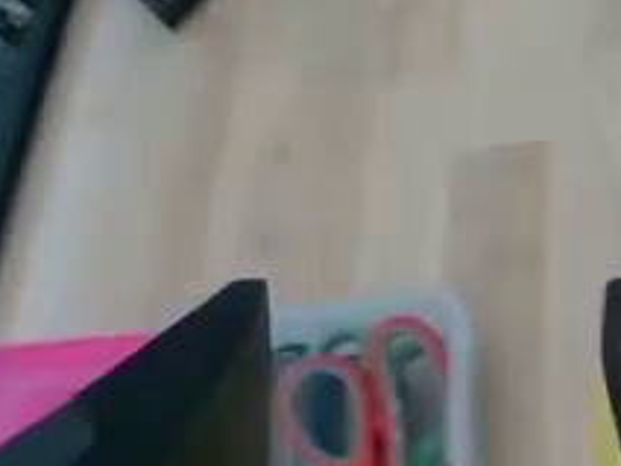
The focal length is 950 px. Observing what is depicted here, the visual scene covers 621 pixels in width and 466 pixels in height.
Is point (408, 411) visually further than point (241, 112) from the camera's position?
No

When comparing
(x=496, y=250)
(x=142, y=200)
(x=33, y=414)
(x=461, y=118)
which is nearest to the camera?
(x=496, y=250)

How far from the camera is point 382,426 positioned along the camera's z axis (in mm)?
380

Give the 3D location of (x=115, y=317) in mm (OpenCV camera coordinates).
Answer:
(-104, 45, 523)

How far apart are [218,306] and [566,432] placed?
0.299m

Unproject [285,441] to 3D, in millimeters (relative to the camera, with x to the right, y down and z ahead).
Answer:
(-10, 89, 417)

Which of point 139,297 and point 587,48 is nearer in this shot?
point 587,48

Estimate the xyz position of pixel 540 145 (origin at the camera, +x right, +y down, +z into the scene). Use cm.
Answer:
(10.5, -4.0, 42.7)

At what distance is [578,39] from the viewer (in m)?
0.440

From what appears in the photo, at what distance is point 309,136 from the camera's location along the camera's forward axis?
50.4 centimetres

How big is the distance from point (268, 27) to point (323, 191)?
128 mm

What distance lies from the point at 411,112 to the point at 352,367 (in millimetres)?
146

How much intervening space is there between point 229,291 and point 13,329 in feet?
1.591

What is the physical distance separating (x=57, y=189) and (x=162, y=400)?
1.765 ft

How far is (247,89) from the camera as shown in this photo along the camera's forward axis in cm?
54.4

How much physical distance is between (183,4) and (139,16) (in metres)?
0.051

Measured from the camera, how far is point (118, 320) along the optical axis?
0.521 m

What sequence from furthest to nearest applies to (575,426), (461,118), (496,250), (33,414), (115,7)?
1. (115,7)
2. (33,414)
3. (461,118)
4. (496,250)
5. (575,426)

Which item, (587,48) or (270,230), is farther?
(270,230)

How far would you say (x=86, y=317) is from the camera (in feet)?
1.755

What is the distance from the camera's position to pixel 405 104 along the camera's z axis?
0.479 meters

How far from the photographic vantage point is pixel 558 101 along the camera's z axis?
432 millimetres

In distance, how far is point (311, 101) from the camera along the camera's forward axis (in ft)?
1.683
